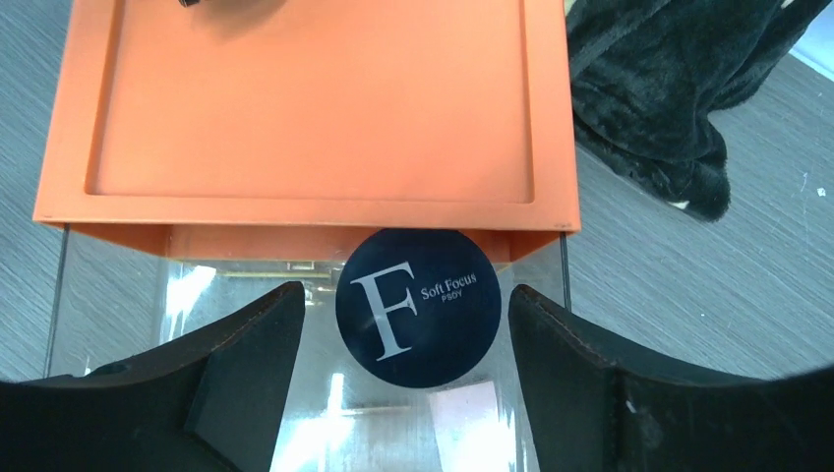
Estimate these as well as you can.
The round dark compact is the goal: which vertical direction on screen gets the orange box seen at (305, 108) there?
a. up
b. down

b

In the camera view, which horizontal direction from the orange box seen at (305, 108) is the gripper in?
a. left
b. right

b

